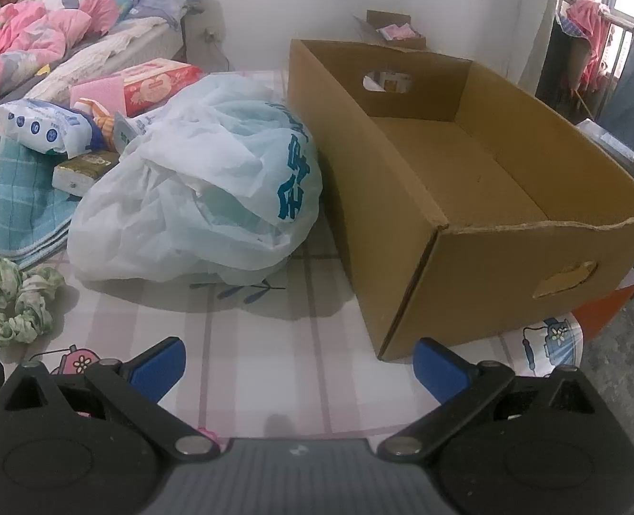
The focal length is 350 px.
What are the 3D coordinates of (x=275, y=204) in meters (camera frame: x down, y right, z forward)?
(-0.031, -0.024, 0.205)

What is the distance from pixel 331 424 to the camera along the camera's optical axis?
0.198m

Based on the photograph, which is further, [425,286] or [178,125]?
[178,125]

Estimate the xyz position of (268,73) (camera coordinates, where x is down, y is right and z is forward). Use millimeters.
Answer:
(-366, -92, 640)

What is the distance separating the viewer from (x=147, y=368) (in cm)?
9.8

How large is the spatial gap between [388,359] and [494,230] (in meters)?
0.115

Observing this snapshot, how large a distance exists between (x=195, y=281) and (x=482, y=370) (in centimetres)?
22.3

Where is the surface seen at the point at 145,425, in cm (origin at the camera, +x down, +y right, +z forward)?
(3.3, -3.3, 5.8)

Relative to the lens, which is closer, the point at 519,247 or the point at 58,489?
the point at 58,489

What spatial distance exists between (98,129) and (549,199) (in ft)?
1.786

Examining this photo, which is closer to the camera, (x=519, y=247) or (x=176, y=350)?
(x=176, y=350)

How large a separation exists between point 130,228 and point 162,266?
34 millimetres

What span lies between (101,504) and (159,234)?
0.653ft

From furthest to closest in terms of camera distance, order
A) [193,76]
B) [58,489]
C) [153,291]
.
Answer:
[193,76] → [153,291] → [58,489]

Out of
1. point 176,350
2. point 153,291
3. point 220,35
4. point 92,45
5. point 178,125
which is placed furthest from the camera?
point 220,35

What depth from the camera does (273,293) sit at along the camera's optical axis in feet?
0.872

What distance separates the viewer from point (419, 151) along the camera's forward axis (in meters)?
0.445

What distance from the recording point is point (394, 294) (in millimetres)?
192

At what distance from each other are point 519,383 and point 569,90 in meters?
2.330

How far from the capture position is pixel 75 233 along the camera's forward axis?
0.729 feet

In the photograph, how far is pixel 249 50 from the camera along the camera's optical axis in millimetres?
1745

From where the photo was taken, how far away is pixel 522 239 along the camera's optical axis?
165 millimetres

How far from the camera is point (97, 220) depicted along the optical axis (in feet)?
0.710
